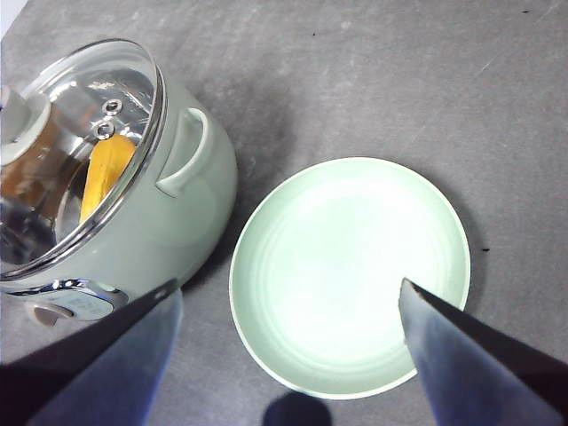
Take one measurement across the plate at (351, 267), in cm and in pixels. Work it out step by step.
Real size ≈ 20.0 cm
Edge pixels: (273, 377), (420, 175)
Apparent size = √((420 - 273)² + (377 - 175)²) = 250 px
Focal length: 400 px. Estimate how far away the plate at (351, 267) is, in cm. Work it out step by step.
Distance from the camera = focal length · real size / apparent size = 400 · 20.0 / 250 = 32.0 cm
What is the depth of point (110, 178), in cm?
39.6
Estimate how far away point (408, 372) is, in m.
0.278
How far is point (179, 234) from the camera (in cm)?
34.6
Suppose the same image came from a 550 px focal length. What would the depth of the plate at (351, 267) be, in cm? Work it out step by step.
Distance from the camera = focal length · real size / apparent size = 550 · 20.0 / 250 = 44.0 cm
